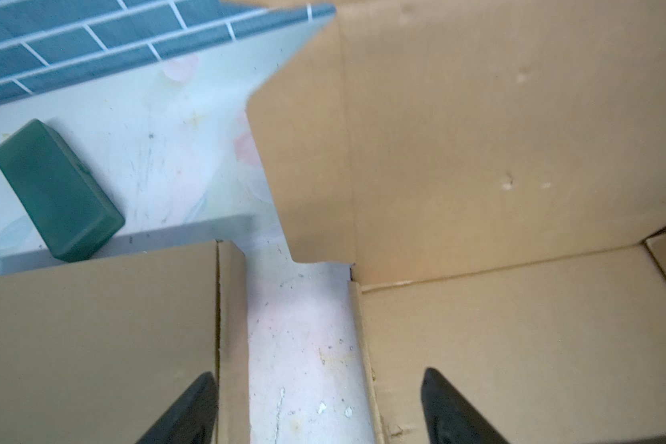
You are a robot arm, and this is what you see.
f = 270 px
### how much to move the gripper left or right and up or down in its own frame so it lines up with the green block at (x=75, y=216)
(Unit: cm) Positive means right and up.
-26.0, -3.5

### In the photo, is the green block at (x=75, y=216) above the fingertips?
yes

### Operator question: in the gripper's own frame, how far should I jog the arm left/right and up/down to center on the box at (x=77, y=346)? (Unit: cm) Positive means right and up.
-19.5, -9.4

